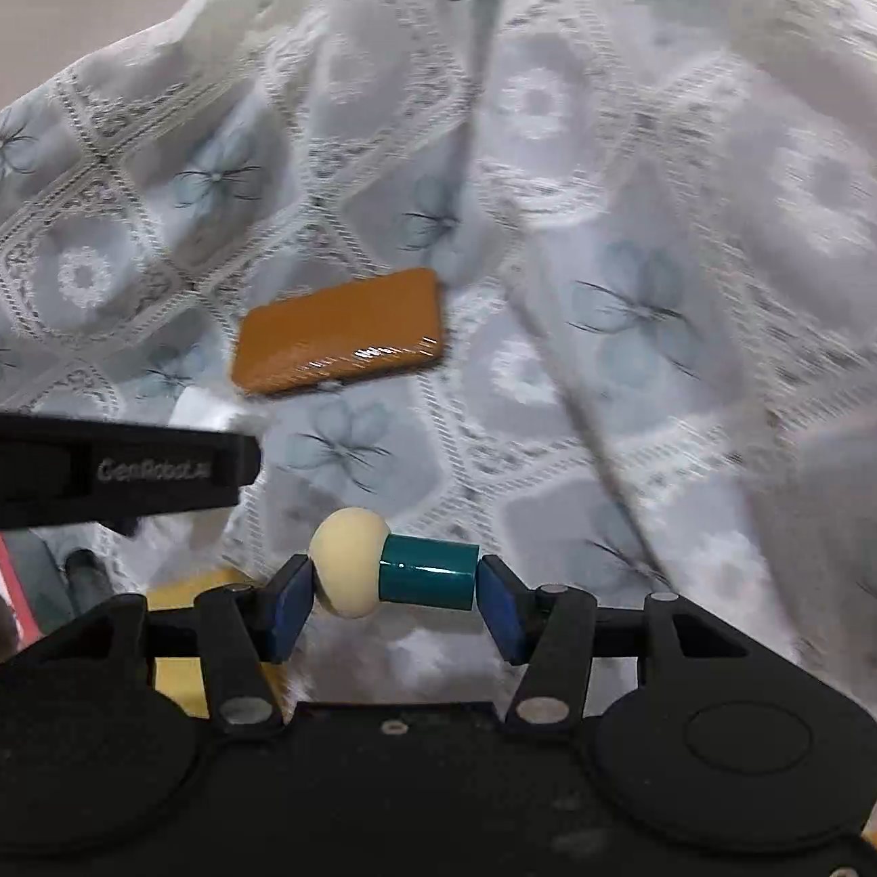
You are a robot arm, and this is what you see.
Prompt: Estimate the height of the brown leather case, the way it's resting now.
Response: 0.9 inches.

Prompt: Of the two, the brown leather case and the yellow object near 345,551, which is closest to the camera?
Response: The yellow object.

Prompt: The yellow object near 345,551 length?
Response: 1.4 inches.

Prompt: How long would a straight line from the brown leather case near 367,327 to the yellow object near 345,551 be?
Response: 8.0 inches.

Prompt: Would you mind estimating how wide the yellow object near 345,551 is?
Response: 0.9 inches.

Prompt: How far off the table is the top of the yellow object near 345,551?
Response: 3.8 inches.

